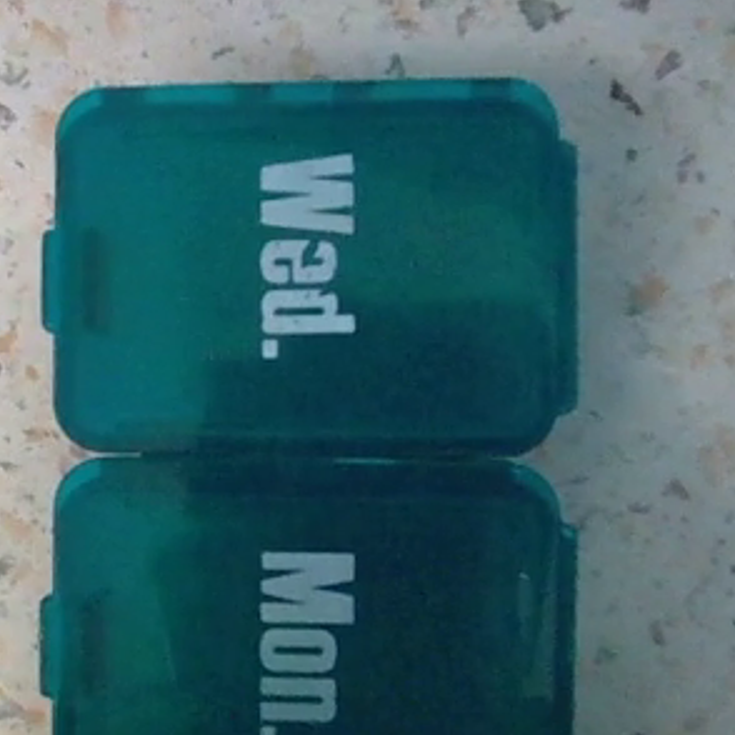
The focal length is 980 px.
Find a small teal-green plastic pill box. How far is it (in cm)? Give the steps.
Location: (298, 266)
Edge pixels: (46, 267), (573, 267)
Span in the image = 573 - 46 = 527 px
Real span ~ 4.0 cm
Distance from the camera = focal length * real span / span in the image = 980 * 4.0 / 527 = 7.4 cm
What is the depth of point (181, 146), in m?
0.07
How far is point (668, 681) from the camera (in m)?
0.10
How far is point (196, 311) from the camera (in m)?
0.07
